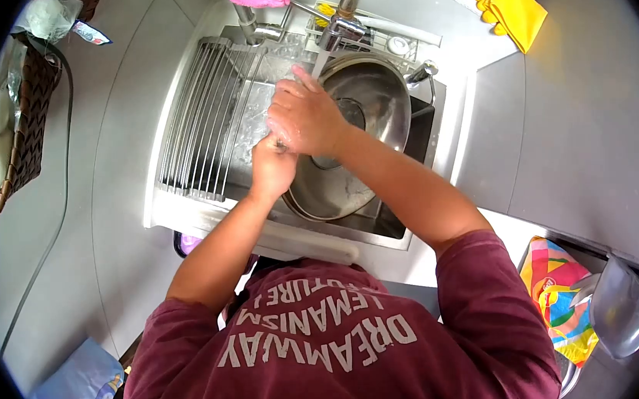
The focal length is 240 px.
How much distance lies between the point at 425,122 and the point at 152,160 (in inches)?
26.16

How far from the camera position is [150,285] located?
475 millimetres

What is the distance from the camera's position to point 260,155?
1.092 feet

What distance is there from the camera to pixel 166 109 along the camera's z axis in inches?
16.53

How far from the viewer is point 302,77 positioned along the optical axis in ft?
0.990

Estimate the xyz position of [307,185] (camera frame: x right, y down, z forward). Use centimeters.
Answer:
(-2.3, -2.6, 44.2)

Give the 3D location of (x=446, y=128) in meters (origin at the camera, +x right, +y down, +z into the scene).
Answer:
(0.313, -0.179, 0.507)

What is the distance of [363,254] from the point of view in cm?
54.8

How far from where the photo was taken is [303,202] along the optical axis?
44.9cm

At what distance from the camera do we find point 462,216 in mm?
248

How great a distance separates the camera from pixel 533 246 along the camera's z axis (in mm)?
543

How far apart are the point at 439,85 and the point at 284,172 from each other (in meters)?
0.461

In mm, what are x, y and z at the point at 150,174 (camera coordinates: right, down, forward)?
(-385, -59, 435)

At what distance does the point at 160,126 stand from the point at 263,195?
334mm

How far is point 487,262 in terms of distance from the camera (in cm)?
19.6

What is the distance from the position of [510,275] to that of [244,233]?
1.094 ft

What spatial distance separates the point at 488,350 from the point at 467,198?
0.604ft

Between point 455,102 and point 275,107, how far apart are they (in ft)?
1.518
